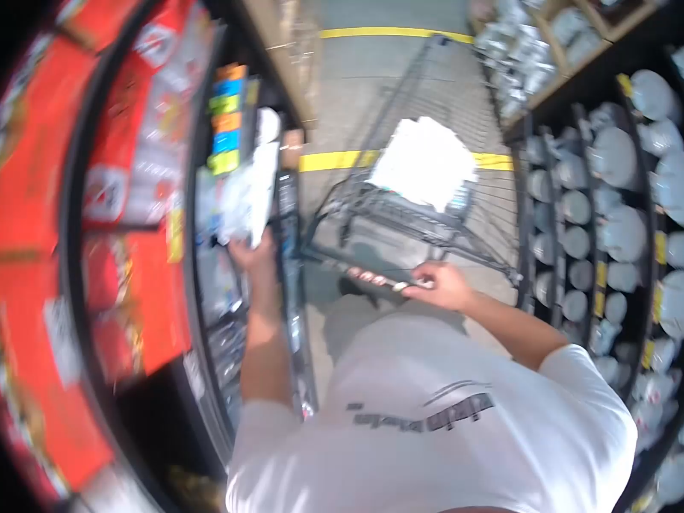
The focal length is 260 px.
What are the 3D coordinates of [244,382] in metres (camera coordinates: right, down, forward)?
(-0.170, 0.210, 0.389)

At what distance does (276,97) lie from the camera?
920 millimetres

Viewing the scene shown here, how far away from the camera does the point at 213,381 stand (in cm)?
46.1

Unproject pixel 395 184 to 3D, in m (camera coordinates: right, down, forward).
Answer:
(0.191, -0.263, 0.925)

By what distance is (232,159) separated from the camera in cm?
66.7

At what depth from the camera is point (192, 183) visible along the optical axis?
448 mm

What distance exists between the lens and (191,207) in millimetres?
450

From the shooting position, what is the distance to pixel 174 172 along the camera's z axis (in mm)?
407

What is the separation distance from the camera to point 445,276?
1.471 ft

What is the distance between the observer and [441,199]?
2.997 ft

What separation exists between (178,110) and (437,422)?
64.9cm

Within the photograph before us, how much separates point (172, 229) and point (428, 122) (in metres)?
0.937

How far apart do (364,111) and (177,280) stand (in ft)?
4.498

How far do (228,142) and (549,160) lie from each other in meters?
1.356

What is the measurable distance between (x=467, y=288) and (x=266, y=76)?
974mm

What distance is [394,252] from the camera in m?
1.313

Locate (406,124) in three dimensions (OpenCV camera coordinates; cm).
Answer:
(23.5, -51.0, 90.0)

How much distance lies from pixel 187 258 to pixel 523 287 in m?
1.587
